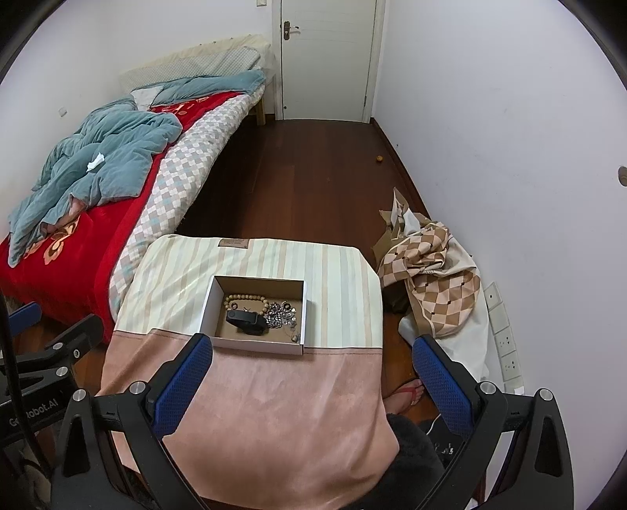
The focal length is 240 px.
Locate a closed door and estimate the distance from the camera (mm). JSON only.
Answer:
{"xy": [325, 59], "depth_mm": 1520}

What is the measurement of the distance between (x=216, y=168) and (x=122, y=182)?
104.1 cm

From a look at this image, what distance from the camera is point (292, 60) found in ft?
4.983

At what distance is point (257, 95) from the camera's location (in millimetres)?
1375

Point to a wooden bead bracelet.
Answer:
(245,300)

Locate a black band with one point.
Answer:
(247, 323)

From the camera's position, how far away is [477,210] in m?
0.765

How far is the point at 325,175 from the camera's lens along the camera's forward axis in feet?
4.875

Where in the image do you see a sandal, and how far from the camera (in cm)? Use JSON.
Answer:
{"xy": [413, 392], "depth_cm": 69.4}

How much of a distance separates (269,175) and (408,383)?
1.386 m

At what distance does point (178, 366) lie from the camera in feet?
0.262

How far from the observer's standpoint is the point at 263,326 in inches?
16.61

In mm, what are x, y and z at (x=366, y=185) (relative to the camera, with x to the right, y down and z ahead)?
(341, -511, 1447)

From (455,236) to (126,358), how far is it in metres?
1.222

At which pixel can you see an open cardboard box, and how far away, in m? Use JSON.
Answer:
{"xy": [208, 310], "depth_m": 0.401}

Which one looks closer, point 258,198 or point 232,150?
point 258,198

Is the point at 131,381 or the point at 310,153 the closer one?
the point at 131,381

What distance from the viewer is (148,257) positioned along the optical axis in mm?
520

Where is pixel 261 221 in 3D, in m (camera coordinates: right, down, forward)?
(-0.267, -0.233, 1.230)

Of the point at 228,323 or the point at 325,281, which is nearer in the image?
the point at 228,323

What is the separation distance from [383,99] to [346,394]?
2.166 m

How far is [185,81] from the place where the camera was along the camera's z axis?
1395mm
